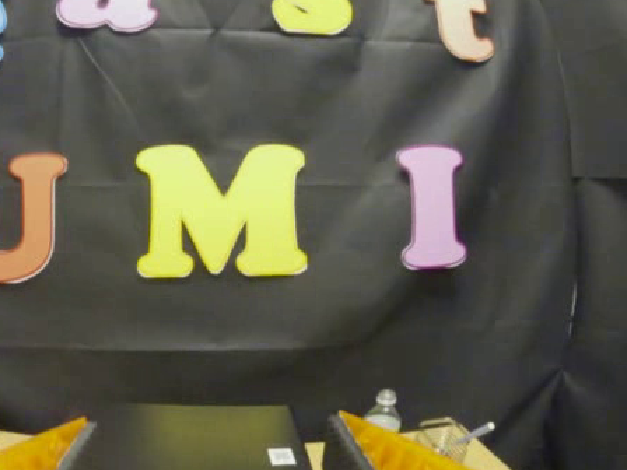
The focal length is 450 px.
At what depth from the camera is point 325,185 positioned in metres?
0.954

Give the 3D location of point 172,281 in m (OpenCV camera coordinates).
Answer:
(-0.282, 0.109, 0.875)

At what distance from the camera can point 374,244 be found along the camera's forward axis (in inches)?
38.43

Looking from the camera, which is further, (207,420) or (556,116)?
(556,116)

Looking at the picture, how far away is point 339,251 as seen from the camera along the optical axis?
96.0 cm

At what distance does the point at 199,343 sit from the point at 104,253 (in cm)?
28.9

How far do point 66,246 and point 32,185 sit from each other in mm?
168

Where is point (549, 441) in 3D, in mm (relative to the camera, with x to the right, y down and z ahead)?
(740, 665, 1055)

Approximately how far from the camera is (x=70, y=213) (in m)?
0.814

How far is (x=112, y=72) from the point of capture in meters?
0.829

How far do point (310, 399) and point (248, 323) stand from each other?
0.246 m

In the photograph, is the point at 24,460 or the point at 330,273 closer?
the point at 24,460

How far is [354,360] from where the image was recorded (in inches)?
38.11

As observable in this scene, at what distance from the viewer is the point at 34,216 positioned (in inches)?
31.12

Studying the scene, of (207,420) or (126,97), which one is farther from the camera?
(126,97)

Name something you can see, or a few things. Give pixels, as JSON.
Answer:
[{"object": "wire holder", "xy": [449, 437]}, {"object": "small clear bottle", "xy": [381, 411]}]

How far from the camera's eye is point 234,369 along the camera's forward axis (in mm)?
896

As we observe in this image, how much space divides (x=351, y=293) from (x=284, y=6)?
0.754 metres
